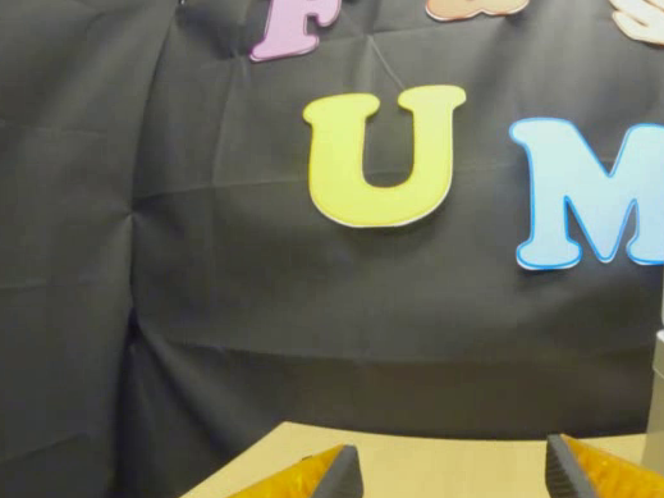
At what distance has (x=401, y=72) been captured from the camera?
871 millimetres

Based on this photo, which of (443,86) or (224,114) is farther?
(224,114)

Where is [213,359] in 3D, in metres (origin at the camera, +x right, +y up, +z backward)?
(-0.316, -0.308, -0.986)

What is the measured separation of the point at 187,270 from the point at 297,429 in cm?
52.3

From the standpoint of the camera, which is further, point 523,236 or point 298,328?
point 298,328

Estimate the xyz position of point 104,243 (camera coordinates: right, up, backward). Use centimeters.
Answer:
(-65.5, 2.4, -103.6)

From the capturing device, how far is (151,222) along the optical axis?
3.600 feet

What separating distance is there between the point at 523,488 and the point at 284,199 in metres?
0.817

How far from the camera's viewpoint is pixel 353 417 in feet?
2.728

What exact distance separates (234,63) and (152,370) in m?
1.008

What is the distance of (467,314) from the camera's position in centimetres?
75.6

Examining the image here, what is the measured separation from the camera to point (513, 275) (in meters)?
0.730

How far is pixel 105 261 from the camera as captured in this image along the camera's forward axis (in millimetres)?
1036

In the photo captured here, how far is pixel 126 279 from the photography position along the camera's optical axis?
43.23 inches

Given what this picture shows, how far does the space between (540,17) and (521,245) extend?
65.9 centimetres

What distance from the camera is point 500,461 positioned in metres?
0.585

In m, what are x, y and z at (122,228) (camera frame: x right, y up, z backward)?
(-0.628, 0.073, -1.098)

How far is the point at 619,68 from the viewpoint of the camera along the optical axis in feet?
2.250

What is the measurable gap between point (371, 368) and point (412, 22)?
937mm

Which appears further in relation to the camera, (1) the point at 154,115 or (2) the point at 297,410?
(1) the point at 154,115

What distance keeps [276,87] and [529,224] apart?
0.727 m
